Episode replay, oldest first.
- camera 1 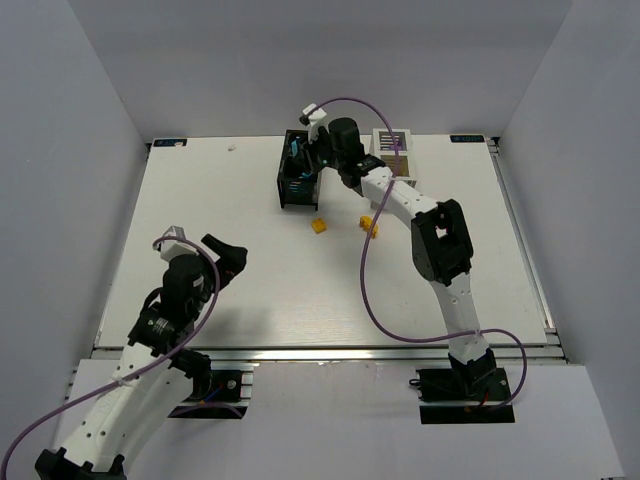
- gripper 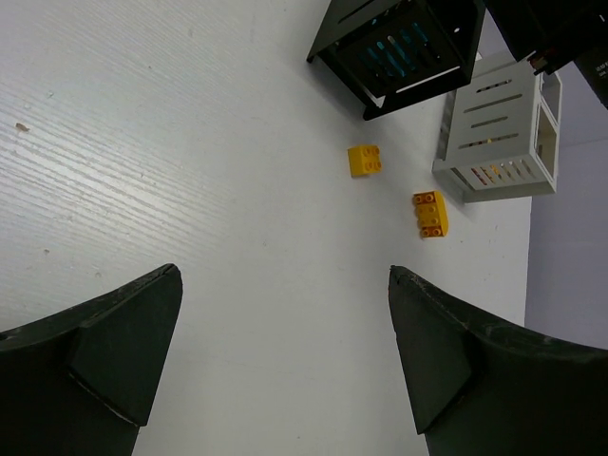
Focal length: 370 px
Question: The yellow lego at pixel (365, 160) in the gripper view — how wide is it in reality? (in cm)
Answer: 3.7 centimetres

